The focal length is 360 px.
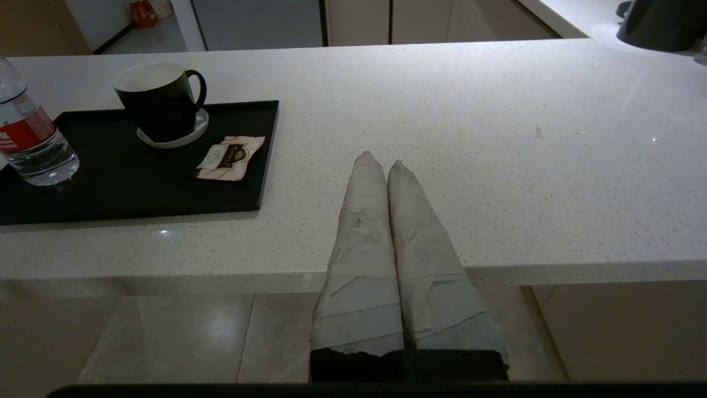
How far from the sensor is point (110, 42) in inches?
131.45

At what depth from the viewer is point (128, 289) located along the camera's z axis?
0.37 metres

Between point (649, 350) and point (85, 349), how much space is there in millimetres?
1563

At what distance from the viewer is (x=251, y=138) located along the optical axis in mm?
513

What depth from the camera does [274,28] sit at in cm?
170.1

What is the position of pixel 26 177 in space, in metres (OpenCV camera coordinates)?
(-0.418, -0.028, 0.444)

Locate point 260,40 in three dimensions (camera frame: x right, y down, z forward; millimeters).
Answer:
(-469, -783, 1737)

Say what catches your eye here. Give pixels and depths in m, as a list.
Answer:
- tray (138, 188): 0.450 m

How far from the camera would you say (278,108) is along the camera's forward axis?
576 mm

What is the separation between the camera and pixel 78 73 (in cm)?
71.0

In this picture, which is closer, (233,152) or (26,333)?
(233,152)

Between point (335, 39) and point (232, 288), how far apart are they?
1756 mm

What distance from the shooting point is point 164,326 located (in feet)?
4.03

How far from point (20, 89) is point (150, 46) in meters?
3.57

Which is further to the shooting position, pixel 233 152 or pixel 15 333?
pixel 15 333

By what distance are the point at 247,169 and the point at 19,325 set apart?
3.187ft

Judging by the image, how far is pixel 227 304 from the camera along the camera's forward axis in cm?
128.1
